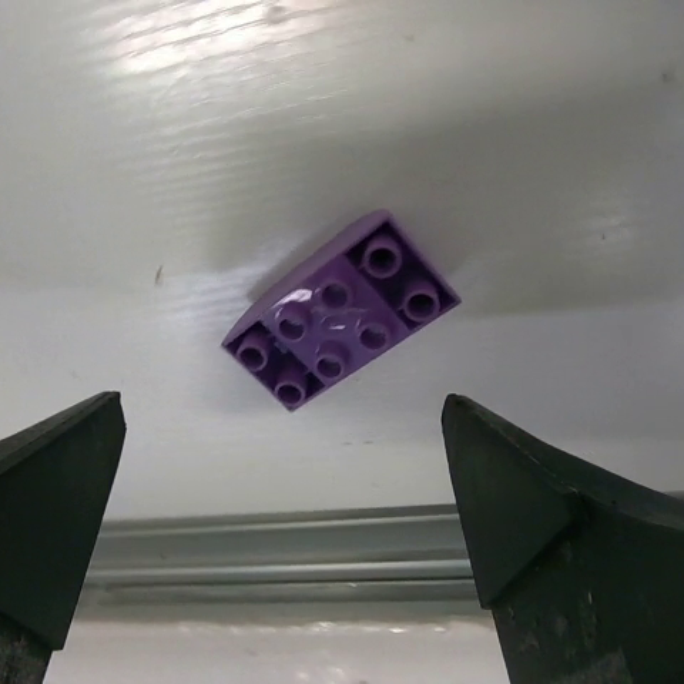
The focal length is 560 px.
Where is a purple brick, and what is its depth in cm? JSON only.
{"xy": [365, 292], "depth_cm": 15.0}
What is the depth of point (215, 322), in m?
0.185
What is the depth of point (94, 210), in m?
0.171
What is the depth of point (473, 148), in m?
0.144
